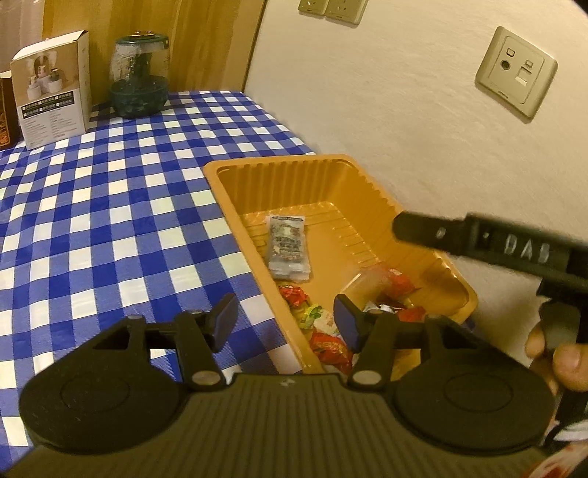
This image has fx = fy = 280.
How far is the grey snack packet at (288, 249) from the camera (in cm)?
30.1
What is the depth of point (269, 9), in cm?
49.2
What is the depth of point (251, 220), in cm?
33.6
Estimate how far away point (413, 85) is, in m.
0.31
